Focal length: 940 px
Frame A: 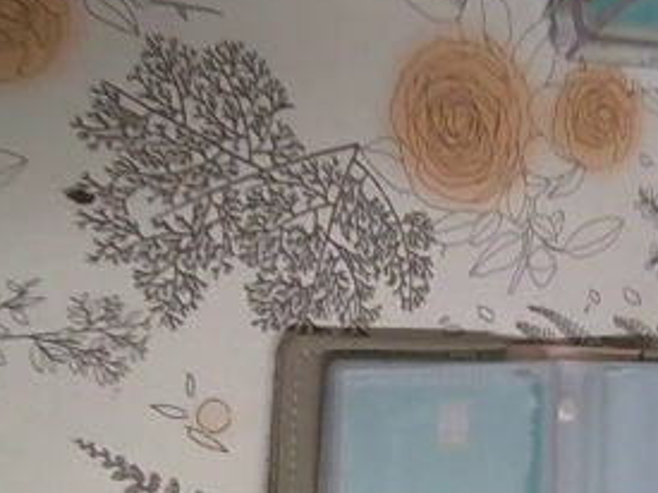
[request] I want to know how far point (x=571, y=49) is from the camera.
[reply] Around 0.235 m.
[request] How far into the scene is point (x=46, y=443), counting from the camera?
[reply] Around 0.182 m.
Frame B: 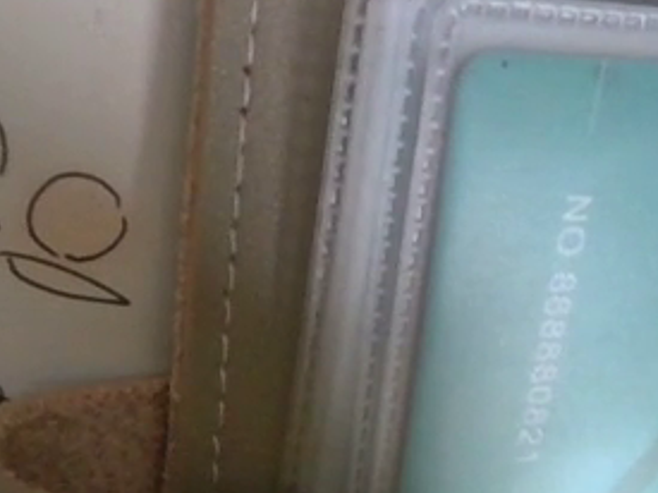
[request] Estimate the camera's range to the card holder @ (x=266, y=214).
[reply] Around 0.076 m.
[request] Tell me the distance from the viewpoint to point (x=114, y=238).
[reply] Around 0.076 m.
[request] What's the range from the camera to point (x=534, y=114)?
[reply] Around 0.075 m.
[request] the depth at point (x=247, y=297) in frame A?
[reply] Around 0.201 m.
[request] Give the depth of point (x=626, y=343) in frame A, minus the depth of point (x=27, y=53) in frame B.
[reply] 0.177 m.
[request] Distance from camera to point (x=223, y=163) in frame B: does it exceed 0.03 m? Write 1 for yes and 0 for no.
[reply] 1
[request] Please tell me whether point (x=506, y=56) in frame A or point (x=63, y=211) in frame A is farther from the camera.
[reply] Point (x=506, y=56) in frame A.
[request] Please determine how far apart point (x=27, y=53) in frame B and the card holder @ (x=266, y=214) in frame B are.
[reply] Around 0.021 m.
